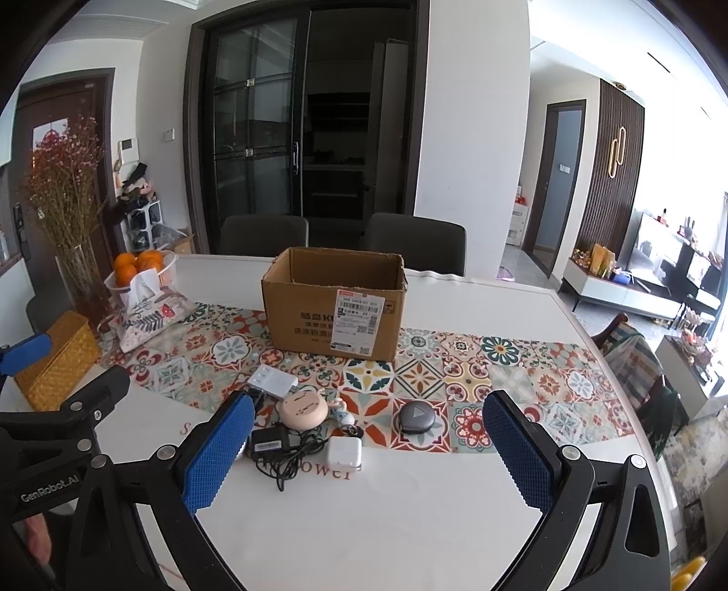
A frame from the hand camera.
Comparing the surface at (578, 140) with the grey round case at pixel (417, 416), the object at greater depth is the surface at (578, 140).
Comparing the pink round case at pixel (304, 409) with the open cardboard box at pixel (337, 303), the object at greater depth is the open cardboard box.
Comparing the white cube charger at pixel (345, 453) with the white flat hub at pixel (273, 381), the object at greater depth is the white flat hub.
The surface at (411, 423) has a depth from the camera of 37.9 cm.
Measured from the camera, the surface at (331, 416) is 40.8 cm away.
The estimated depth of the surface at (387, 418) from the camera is 41.3 cm.
